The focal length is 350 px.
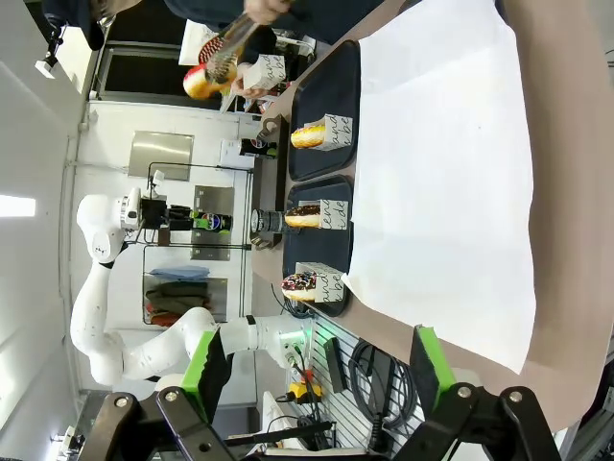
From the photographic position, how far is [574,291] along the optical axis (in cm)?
23.4

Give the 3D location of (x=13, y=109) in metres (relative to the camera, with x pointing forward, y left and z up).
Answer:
(1.881, 2.214, 1.018)

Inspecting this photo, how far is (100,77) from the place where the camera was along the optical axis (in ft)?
9.89

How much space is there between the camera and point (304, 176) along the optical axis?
736 millimetres

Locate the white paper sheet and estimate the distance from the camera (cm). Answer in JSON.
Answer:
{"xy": [452, 172], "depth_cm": 35.8}

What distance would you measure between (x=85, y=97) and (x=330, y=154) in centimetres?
358.8

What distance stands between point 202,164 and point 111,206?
286.2cm

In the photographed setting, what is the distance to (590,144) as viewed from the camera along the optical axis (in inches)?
8.45

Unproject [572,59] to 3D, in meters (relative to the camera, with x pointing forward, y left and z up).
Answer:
(0.215, -0.245, 0.165)

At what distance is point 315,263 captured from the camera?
66.7 centimetres

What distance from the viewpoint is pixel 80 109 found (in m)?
3.00

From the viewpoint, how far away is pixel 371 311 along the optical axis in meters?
0.53

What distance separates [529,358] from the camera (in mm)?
271

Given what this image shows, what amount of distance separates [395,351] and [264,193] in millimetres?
609

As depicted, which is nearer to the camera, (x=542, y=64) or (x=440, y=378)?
(x=440, y=378)

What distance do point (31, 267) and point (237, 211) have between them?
219.9 centimetres

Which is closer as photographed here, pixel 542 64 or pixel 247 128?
pixel 542 64

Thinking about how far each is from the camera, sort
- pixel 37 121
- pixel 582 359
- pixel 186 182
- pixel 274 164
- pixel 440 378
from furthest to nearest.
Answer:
pixel 186 182 → pixel 37 121 → pixel 274 164 → pixel 582 359 → pixel 440 378
